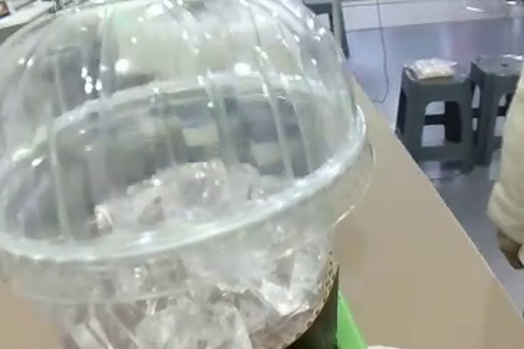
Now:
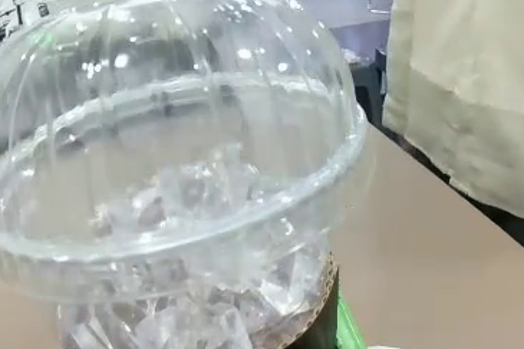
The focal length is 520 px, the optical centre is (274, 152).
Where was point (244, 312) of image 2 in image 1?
moved
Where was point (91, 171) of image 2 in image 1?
moved
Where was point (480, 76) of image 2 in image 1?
out of view
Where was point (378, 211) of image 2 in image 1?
out of view
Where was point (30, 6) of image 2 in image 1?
out of view
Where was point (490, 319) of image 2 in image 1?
out of view
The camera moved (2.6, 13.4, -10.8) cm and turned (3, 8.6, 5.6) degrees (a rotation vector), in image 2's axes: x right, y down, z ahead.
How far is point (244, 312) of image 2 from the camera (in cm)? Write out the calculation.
In image 1: it moved, so can't triangulate
Depth ≈ 9.1 cm
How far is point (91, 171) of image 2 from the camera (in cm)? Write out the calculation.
In image 1: it moved, so can't triangulate
Depth ≈ 9.0 cm
